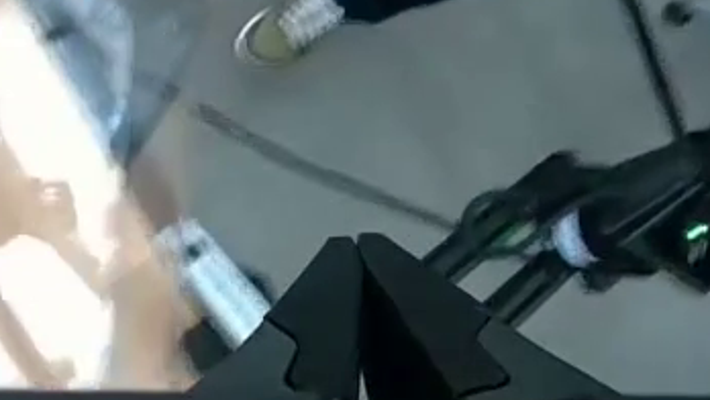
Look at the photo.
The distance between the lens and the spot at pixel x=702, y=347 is 1.81 m.
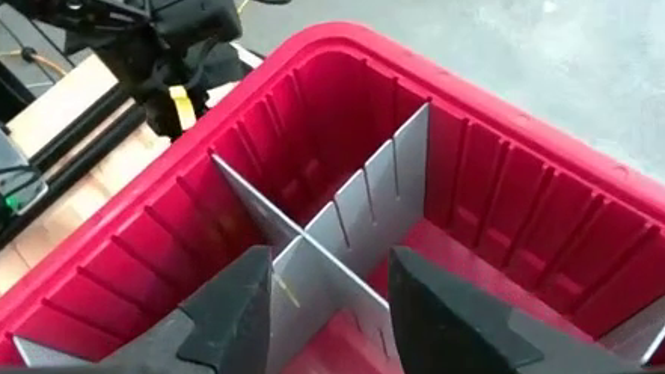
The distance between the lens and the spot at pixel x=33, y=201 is 0.58 m.
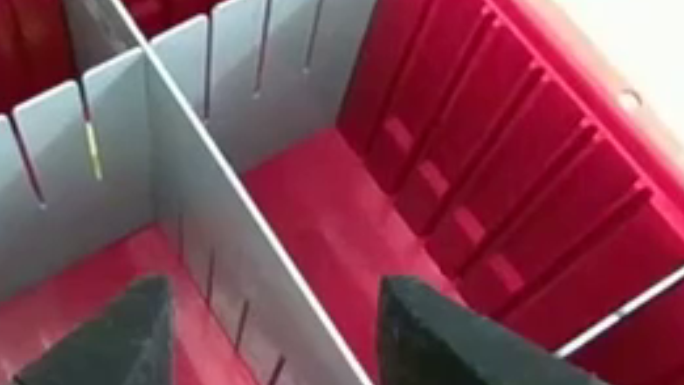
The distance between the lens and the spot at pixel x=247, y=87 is 0.42 m.
